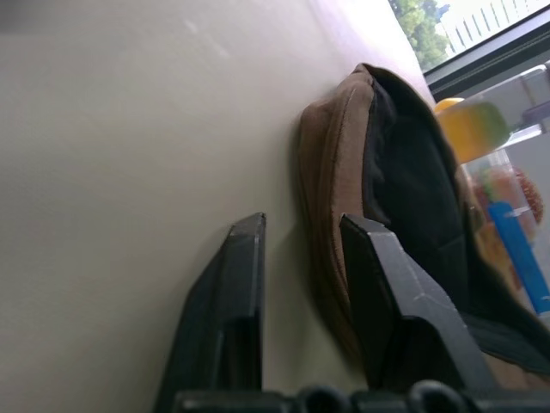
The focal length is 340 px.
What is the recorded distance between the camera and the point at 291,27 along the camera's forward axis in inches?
7.76

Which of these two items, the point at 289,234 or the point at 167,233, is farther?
the point at 289,234

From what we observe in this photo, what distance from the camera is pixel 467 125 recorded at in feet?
1.144

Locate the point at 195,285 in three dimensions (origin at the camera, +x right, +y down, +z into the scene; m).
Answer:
(-0.016, 0.016, 0.069)

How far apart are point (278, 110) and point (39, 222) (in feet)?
0.351

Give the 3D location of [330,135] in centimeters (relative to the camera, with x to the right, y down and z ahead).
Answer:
(2.1, -2.7, 12.6)

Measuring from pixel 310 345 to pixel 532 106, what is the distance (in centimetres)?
34.4

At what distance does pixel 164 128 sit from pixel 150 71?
2.0 cm

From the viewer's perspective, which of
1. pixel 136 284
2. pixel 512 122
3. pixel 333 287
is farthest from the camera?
pixel 512 122

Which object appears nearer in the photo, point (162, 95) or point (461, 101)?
point (162, 95)

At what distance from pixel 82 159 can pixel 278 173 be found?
0.071 m

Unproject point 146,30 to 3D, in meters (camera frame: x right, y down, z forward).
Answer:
(-0.041, -0.057, 0.109)

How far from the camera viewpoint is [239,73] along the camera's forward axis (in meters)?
0.139

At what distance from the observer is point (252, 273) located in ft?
0.226

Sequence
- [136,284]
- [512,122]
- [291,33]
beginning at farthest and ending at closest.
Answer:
[512,122], [291,33], [136,284]

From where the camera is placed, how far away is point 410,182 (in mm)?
188

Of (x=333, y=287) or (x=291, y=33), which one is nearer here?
(x=333, y=287)

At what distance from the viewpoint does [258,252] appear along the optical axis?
2.92 inches

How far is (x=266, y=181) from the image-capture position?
126 mm

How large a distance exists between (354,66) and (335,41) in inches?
0.98

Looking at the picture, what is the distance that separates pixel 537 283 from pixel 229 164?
39.7 centimetres

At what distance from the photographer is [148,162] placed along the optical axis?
9.2 cm

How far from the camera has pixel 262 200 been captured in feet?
0.394
